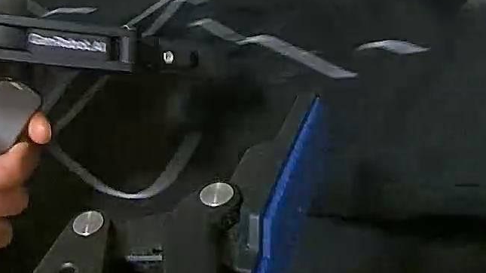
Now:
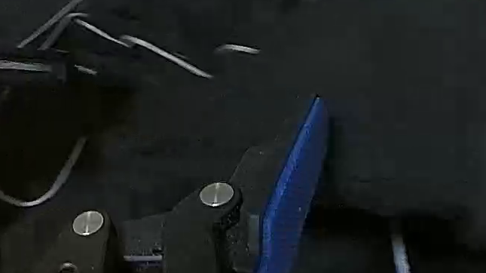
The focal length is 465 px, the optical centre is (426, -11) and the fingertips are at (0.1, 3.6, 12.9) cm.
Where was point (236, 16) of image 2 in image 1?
[370, 7]
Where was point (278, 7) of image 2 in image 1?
[423, 1]
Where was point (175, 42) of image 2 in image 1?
[301, 34]
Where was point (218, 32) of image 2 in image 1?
[350, 23]
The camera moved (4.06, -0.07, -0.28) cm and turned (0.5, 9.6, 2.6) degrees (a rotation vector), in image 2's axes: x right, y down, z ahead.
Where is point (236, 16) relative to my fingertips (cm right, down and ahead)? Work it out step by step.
In image 1: (370, 7)
Lens distortion: too large to triangulate
Estimated depth ≈ 29.1 cm
Right of the camera ≈ -12.6 cm
Down from the camera ≈ 1.8 cm
From the fingertips = (right, down, depth) - fingertips = (-12.6, 1.8, 29.1) - (0.1, 3.6, 12.9) = (-12.7, -1.8, 16.2) cm
Would the fingertips close on that exact spot? no
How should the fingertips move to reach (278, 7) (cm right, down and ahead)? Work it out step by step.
In image 1: (423, 1)
Lens distortion: too large to triangulate
Estimated depth ≈ 29.7 cm
Right of the camera ≈ -9.8 cm
Down from the camera ≈ 1.2 cm
From the fingertips = (right, down, depth) - fingertips = (-9.8, 1.2, 29.7) - (0.1, 3.6, 12.9) = (-9.9, -2.4, 16.8) cm
Would the fingertips close on that exact spot? no
